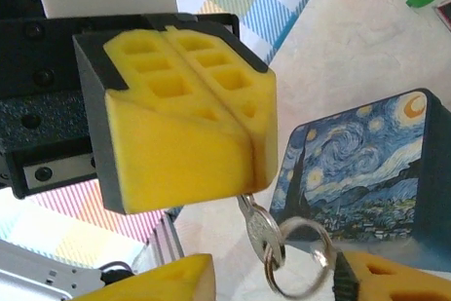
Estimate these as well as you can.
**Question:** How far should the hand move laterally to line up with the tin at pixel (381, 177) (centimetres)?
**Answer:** It's 8.4 centimetres to the right.

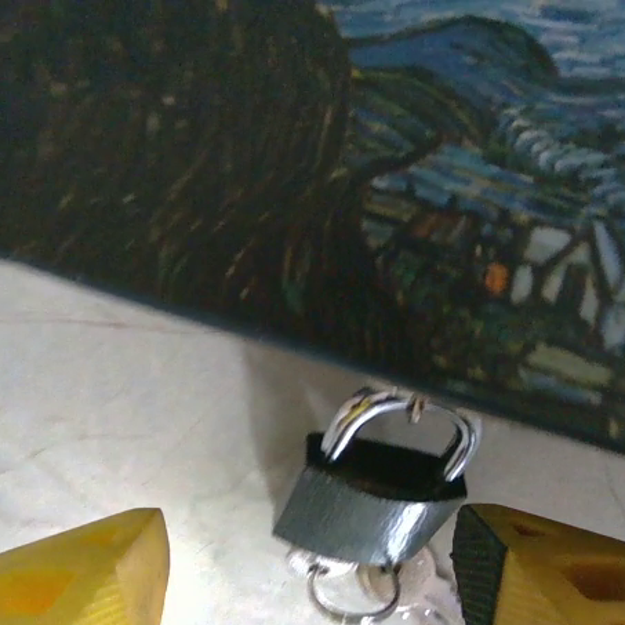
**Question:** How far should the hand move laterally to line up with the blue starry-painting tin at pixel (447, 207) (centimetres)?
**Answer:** It's 1.3 centimetres to the right.

